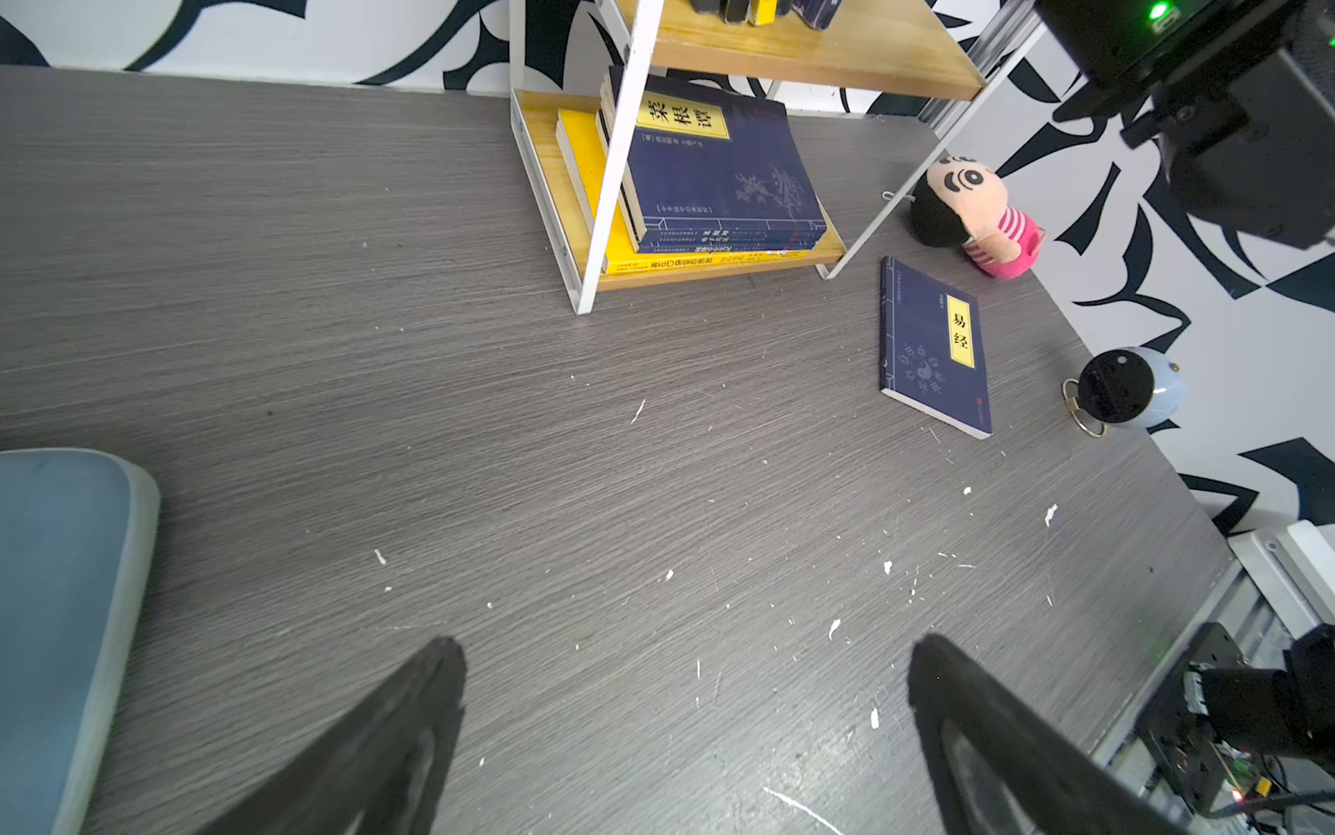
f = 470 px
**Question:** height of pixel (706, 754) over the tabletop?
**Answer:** approximately 0.000 metres

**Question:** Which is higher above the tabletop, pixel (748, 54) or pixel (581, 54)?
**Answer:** pixel (748, 54)

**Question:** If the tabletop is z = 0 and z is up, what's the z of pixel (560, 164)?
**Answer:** approximately 0.039 metres

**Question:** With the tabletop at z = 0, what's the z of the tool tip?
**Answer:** approximately 0.224 metres

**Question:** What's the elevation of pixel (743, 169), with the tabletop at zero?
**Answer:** approximately 0.082 metres

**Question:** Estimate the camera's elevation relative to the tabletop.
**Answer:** approximately 0.324 metres

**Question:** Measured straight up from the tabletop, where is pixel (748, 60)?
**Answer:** approximately 0.203 metres

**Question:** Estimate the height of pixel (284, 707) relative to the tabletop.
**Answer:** approximately 0.000 metres

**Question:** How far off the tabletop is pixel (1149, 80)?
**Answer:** approximately 0.282 metres

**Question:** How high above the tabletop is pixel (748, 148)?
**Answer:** approximately 0.085 metres

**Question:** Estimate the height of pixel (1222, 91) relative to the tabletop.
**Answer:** approximately 0.294 metres

